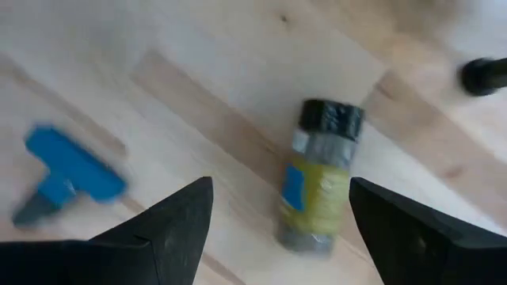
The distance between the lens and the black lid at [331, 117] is 17.6 centimetres.
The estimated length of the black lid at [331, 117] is 4.4 centimetres.
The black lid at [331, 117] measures 2.2 centimetres across.
